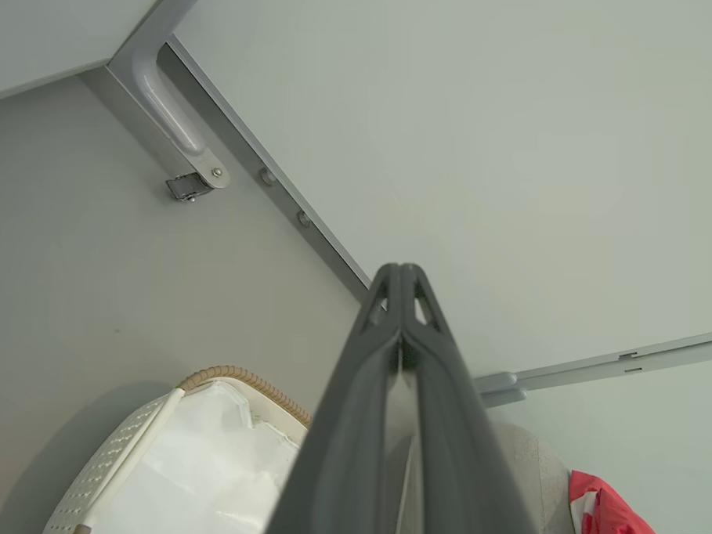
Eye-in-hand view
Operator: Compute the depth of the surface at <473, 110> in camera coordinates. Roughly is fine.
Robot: 0.54 m
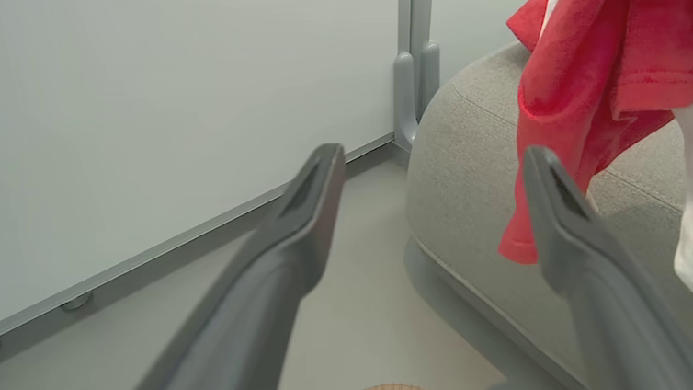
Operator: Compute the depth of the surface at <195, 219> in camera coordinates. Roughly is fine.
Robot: 0.70 m
